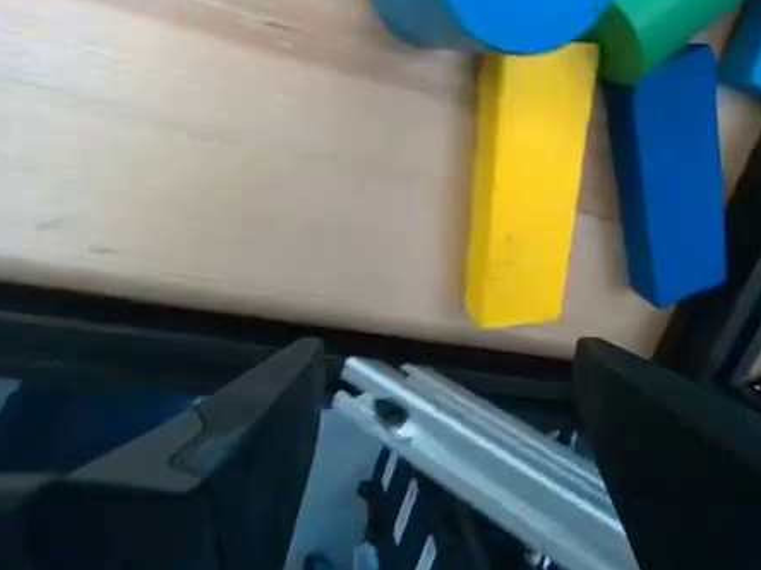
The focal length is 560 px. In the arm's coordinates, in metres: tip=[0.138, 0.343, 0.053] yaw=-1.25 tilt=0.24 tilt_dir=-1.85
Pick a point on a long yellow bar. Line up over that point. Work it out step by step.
Long yellow bar: at (527, 182)
Spot straight below the gripper: (402, 233)
Error right in the image ~ 0.033 m
Error up in the image ~ 0.017 m
Image right, in the arm's axes = (cos(yaw), sin(yaw)) = (cos(-1.25), sin(-1.25)) = (0.315, -0.949)
Image up, in the arm's axes = (-sin(yaw), cos(yaw)) = (0.949, 0.315)
Move = error right * image right + error up * image up = 0.033 * (0.315, -0.949) + 0.017 * (0.949, 0.315) = (0.027, -0.026) m
Goal = tip + move = (0.138, 0.343) + (0.027, -0.026) = (0.165, 0.317) m
Length of the move = sqrt(0.027**2 + (-0.026)**2) = 0.037 m
Lined up before moving (within 0.02 m)? 0.037 >= 0.02, so no
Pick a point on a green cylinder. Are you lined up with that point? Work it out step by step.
Green cylinder: at (698, 0)
Spot straight below the gripper: (402, 233)
Error right in the image ~ 0.068 m
Error up in the image ~ 0.062 m
Image right, in the arm's axes = (cos(yaw), sin(yaw)) = (cos(-1.25), sin(-1.25)) = (0.315, -0.949)
Image up, in the arm's axes = (-sin(yaw), cos(yaw)) = (0.949, 0.315)
Move = error right * image right + error up * image up = 0.068 * (0.315, -0.949) + 0.062 * (0.949, 0.315) = (0.080, -0.045) m
Goal = tip + move = (0.138, 0.343) + (0.080, -0.045) = (0.218, 0.298) m
Length of the move = sqrt(0.080**2 + (-0.045)**2) = 0.092 m
Lined up (within 0.02 m)? 0.092 >= 0.02, so no
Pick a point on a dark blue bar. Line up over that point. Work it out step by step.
Dark blue bar: at (667, 170)
Spot straight below the gripper: (402, 233)
Error right in the image ~ 0.075 m
Error up in the image ~ 0.017 m
Image right, in the arm's axes = (cos(yaw), sin(yaw)) = (cos(-1.25), sin(-1.25)) = (0.315, -0.949)
Image up, in the arm's axes = (-sin(yaw), cos(yaw)) = (0.949, 0.315)
Move = error right * image right + error up * image up = 0.075 * (0.315, -0.949) + 0.017 * (0.949, 0.315) = (0.040, -0.066) m
Goal = tip + move = (0.138, 0.343) + (0.040, -0.066) = (0.178, 0.277) m
Length of the move = sqrt(0.040**2 + (-0.066)**2) = 0.077 m
Lined up before moving (within 0.02 m)? 0.077 >= 0.02, so no
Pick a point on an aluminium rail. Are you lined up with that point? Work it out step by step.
Aluminium rail: at (458, 456)
Spot straight below the gripper: (402, 233)
Error right in the image ~ 0.007 m
Error up in the image ~ -0.045 m
Image right, in the arm's axes = (cos(yaw), sin(yaw)) = (cos(-1.25), sin(-1.25)) = (0.315, -0.949)
Image up, in the arm's axes = (-sin(yaw), cos(yaw)) = (0.949, 0.315)
Move = error right * image right + error up * image up = 0.007 * (0.315, -0.949) + (-0.045) * (0.949, 0.315) = (-0.040, -0.021) m
Goal = tip + move = (0.138, 0.343) + (-0.040, -0.021) = (0.098, 0.322) m
Length of the move = sqrt((-0.040)**2 + (-0.021)**2) = 0.045 m
Lined up (within 0.02 m)? 0.045 >= 0.02, so no
